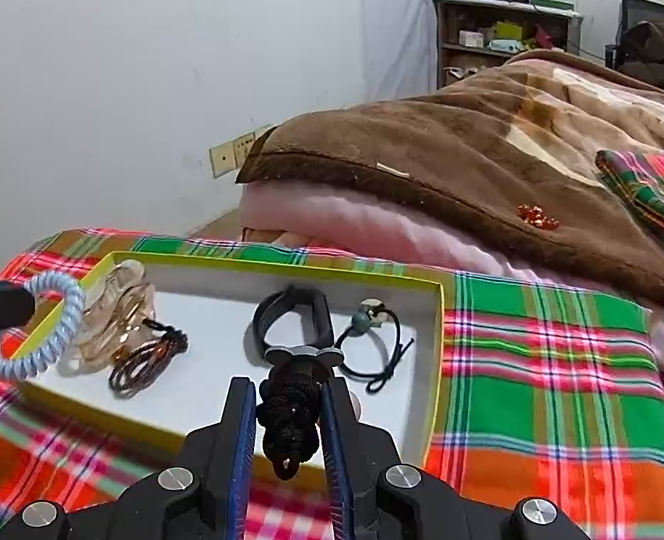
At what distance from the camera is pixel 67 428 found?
0.244 m

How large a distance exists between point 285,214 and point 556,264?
0.322 metres

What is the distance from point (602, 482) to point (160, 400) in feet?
0.915

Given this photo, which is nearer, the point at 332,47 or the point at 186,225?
the point at 186,225

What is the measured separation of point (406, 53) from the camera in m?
1.889

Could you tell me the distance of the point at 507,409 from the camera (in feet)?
0.819

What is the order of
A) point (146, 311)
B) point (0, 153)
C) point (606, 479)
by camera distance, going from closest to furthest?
point (606, 479)
point (146, 311)
point (0, 153)

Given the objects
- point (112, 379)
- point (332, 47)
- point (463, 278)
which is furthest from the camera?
point (332, 47)

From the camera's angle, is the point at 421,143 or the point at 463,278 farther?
the point at 421,143

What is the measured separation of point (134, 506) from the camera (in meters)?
0.062

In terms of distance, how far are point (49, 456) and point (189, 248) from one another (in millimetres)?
234

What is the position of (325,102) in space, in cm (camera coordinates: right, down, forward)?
(-1.4, -61.1, 155.4)

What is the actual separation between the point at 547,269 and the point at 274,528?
36.6cm

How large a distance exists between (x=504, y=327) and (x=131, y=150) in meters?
1.006

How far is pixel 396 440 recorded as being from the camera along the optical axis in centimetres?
23.8

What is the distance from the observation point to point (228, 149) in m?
1.274

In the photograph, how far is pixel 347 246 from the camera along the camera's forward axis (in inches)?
20.05

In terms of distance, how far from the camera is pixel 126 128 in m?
0.984

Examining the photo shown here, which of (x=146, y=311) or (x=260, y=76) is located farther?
(x=260, y=76)

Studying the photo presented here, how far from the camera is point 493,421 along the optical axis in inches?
9.61

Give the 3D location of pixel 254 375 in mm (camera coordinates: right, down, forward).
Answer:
(-50, 69, 283)

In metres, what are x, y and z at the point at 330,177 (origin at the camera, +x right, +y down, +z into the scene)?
(-0.001, -0.106, 0.510)

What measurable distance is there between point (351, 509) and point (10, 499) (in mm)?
254
